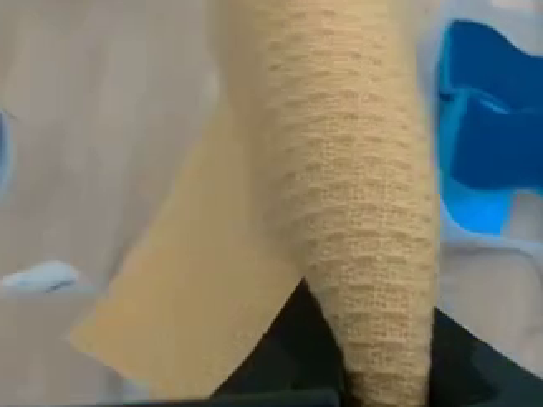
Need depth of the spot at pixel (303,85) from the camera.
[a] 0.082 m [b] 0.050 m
a
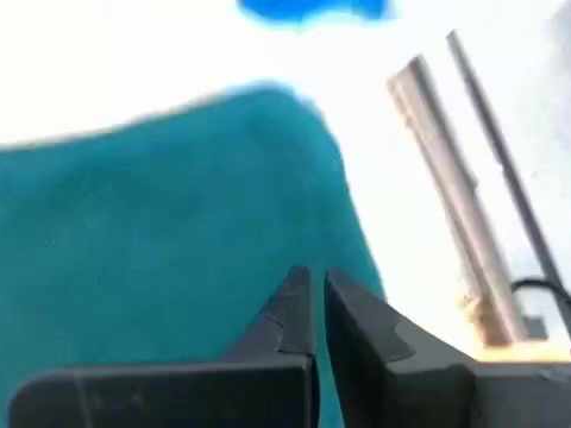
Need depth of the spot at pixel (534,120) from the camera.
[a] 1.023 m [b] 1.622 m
b
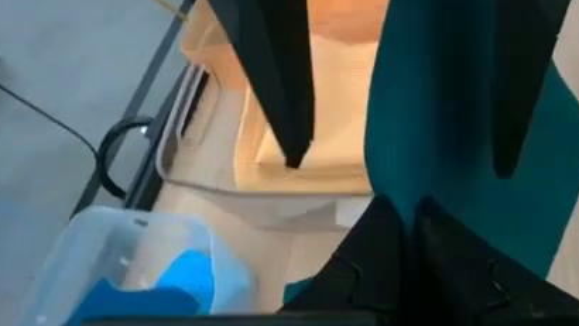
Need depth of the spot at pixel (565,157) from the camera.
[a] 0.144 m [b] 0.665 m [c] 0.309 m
a
